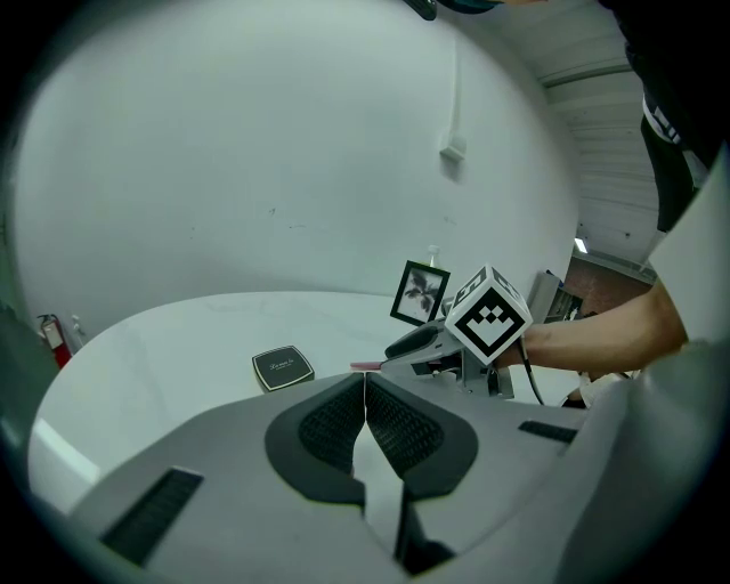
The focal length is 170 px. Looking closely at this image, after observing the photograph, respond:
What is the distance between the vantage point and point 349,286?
564mm

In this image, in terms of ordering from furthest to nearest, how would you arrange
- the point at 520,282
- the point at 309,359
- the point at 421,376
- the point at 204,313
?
the point at 520,282 → the point at 204,313 → the point at 309,359 → the point at 421,376

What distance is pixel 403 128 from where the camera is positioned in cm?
43.5

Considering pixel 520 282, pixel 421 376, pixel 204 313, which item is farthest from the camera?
pixel 520 282

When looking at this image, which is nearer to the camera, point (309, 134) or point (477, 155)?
point (309, 134)

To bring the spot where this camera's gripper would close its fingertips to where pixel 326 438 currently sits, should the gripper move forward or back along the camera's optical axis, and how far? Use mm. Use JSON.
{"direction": "back", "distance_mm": 46}

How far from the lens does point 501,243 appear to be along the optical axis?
0.699 metres

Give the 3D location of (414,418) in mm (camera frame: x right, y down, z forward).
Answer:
(22, 56, 62)

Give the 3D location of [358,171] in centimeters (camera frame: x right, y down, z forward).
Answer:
(-0.9, -34.0, 45.5)

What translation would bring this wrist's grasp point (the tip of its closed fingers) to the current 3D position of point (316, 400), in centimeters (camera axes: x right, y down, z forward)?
(-2.9, -0.1, -4.1)

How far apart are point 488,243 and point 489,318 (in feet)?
2.427

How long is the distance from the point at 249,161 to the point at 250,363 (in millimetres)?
501

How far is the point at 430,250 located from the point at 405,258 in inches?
5.64

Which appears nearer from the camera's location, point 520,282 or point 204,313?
point 204,313

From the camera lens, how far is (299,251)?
48.6 centimetres

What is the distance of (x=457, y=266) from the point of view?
0.661 meters

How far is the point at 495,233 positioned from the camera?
2.196 feet

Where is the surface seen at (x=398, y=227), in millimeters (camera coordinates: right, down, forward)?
(120, -195, 543)

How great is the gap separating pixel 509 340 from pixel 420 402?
133 mm

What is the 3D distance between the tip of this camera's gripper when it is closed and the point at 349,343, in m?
0.214

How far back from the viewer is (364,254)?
1.782ft

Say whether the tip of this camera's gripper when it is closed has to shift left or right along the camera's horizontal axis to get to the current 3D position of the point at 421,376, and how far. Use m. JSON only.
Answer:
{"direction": "right", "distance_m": 0.069}

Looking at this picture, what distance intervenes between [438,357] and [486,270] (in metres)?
0.109

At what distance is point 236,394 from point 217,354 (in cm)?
8.5

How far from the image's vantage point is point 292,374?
0.643 ft

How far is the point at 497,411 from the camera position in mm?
50

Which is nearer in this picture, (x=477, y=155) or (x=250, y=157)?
(x=250, y=157)
